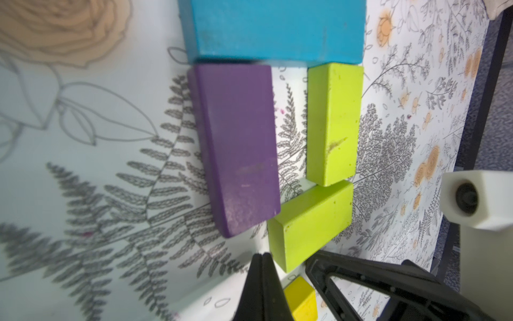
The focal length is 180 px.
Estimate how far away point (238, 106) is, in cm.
6.3
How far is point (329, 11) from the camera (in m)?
0.078
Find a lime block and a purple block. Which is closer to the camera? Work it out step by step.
Lime block: at (333, 122), depth ≈ 9.3 cm
Purple block: at (238, 147), depth ≈ 6.6 cm
Comparison: 6.6 < 9.3
Answer: purple block
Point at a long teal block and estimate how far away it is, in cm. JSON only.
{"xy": [274, 27], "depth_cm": 6.5}
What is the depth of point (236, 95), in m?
0.062
